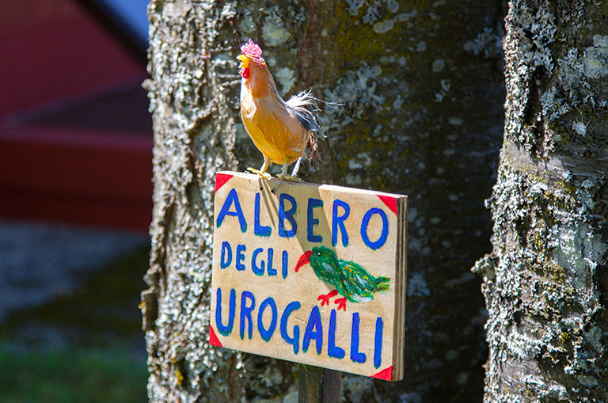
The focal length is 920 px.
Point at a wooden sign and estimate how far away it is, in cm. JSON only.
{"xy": [309, 273], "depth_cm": 116.7}
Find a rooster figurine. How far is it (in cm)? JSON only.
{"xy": [276, 115], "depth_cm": 119.8}
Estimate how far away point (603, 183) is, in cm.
114.9
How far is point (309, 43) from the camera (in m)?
1.393
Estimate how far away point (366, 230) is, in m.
1.124
